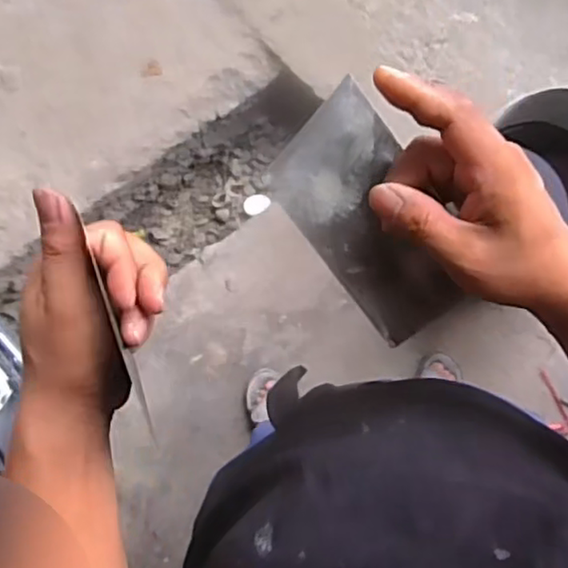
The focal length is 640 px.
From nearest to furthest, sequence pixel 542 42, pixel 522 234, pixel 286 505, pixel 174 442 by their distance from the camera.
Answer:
pixel 522 234, pixel 286 505, pixel 174 442, pixel 542 42

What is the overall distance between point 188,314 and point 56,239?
1067 mm

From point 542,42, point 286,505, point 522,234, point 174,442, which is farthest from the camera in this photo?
point 542,42

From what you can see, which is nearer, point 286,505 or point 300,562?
point 300,562

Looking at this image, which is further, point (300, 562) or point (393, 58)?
point (393, 58)

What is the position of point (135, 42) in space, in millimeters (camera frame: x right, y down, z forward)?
(-299, -488, 1374)

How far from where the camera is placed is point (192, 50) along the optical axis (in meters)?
1.40

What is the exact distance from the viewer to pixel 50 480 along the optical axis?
0.34 meters

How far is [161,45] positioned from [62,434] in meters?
1.20

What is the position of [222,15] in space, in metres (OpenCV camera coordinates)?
(-0.133, -0.588, 1.474)

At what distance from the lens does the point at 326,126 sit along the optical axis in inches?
13.96

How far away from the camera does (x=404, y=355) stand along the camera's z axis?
1376 millimetres

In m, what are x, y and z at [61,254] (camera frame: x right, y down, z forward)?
(-0.105, -0.014, 0.316)

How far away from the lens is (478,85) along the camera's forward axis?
4.586 ft

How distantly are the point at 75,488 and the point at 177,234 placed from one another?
1256 millimetres

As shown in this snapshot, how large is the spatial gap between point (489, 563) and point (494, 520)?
2.3 centimetres

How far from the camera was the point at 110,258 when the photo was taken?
351mm

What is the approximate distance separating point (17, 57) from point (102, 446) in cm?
126.1

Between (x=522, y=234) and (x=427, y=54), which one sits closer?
(x=522, y=234)

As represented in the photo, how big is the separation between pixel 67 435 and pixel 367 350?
1.10m

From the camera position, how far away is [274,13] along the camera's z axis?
1439 mm

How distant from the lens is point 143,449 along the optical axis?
133.8 centimetres

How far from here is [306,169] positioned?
1.189ft
